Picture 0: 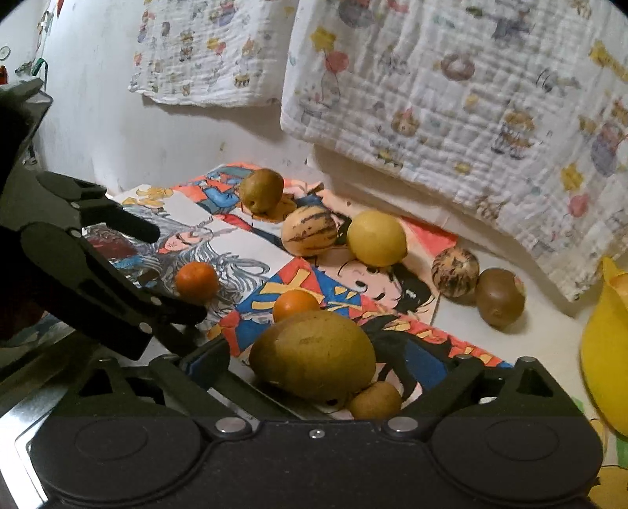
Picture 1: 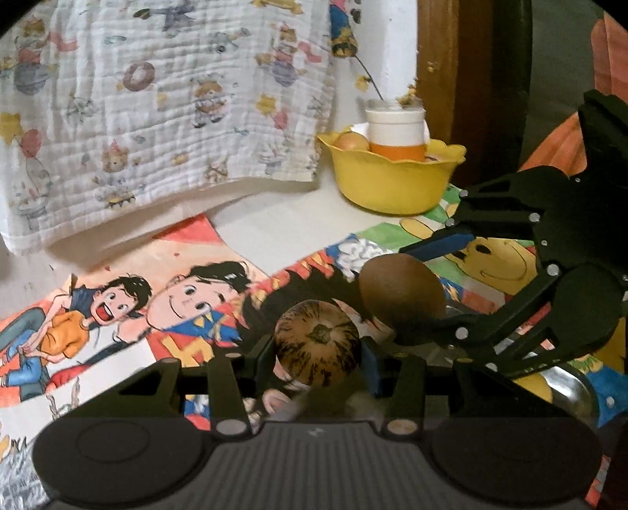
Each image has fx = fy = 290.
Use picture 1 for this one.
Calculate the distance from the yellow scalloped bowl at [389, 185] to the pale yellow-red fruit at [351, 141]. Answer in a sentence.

The vector from the yellow scalloped bowl at [389, 185] to the pale yellow-red fruit at [351, 141] has a length of 8.6 cm.

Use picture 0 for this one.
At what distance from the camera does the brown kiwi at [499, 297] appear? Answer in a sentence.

The brown kiwi at [499, 297] lies at roughly 23.5 cm from the camera.

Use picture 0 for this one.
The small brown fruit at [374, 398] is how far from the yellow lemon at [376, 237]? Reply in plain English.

Straight-line distance, the yellow lemon at [376, 237] to the small brown fruit at [374, 398]: 16.3 cm.

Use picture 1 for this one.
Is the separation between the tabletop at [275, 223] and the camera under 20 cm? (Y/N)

N.

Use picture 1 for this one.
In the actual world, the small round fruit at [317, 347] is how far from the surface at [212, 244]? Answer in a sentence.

Taking depth into account, the small round fruit at [317, 347] and the surface at [212, 244] are 24.7 cm apart.

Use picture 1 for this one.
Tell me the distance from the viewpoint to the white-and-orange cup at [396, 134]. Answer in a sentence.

The scene depth at the white-and-orange cup at [396, 134] is 34.1 cm.

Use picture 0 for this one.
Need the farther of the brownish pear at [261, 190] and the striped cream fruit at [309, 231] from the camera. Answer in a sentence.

For the brownish pear at [261, 190] versus the striped cream fruit at [309, 231], the deeper object is the brownish pear.

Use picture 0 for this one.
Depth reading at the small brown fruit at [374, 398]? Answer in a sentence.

The small brown fruit at [374, 398] has a depth from the camera of 15.1 cm.

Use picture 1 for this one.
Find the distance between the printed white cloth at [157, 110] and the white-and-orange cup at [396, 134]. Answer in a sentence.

The segment joining the printed white cloth at [157, 110] and the white-and-orange cup at [396, 134] has a length of 29.3 cm.

